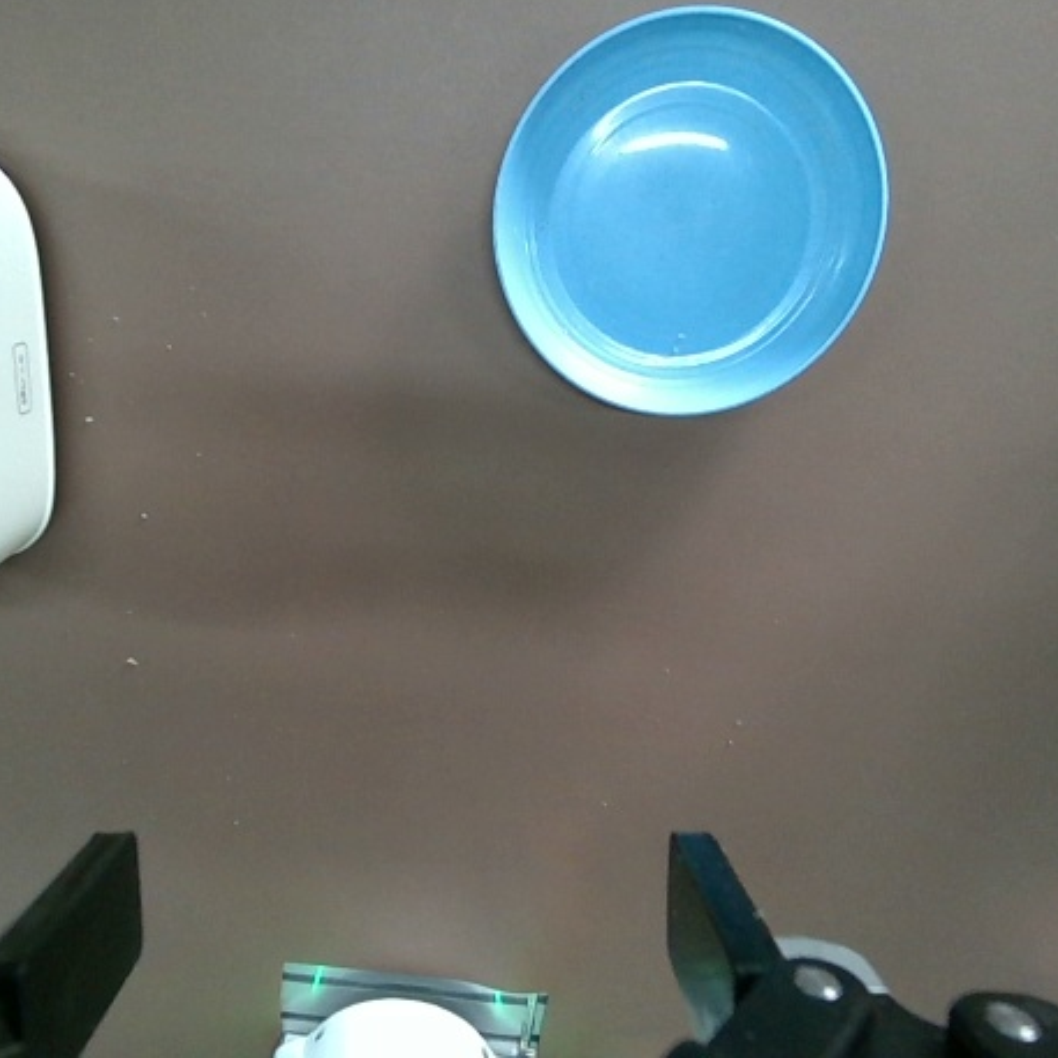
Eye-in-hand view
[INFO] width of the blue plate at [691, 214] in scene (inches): 7.8
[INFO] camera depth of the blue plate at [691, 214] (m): 0.471
